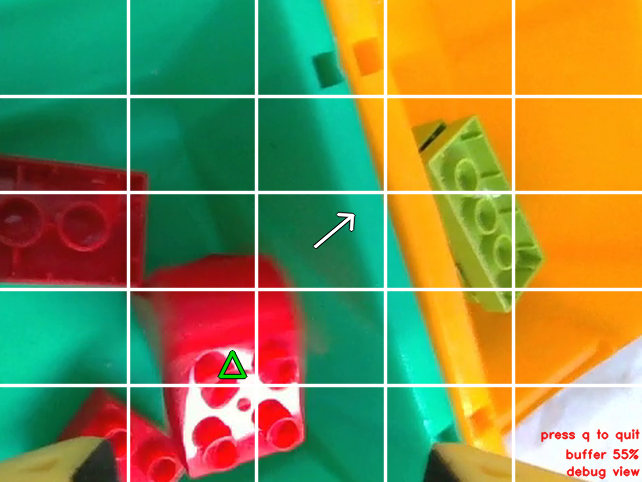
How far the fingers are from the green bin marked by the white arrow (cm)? about 5.3 cm
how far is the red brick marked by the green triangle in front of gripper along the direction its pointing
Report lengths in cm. about 4.2 cm
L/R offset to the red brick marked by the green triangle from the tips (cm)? left 0.9 cm
